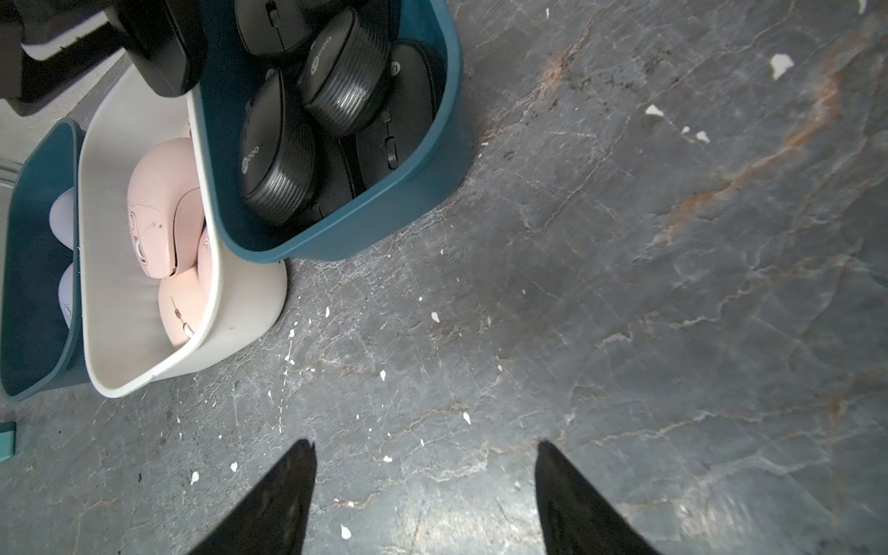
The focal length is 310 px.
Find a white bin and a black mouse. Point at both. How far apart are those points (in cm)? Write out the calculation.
White bin: at (134, 357), depth ≈ 25.1 cm
Black mouse: at (279, 151), depth ≈ 17.3 cm
Offset across the image ≈ 19.9 cm
Depth offset = 25.1 − 17.3 = 7.8 cm
Straight-line distance = √(offset across the image² + depth offset²) = √(19.9² + 7.8²) = 21.4 cm
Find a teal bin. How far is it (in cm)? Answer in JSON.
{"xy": [442, 174], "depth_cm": 16.0}
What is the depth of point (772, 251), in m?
0.135
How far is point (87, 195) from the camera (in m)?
0.274
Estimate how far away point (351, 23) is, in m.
0.163
